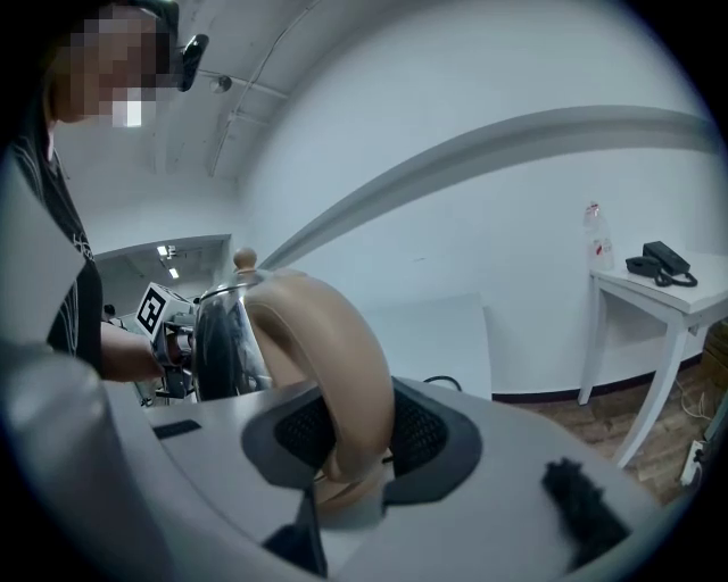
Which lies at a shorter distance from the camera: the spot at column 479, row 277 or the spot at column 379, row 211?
the spot at column 479, row 277
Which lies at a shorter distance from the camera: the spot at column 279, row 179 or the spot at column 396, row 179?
the spot at column 396, row 179
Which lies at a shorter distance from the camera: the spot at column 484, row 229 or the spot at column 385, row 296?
the spot at column 484, row 229
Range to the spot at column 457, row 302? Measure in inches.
28.6 inches
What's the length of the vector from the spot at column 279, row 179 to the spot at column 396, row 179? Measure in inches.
46.6 inches
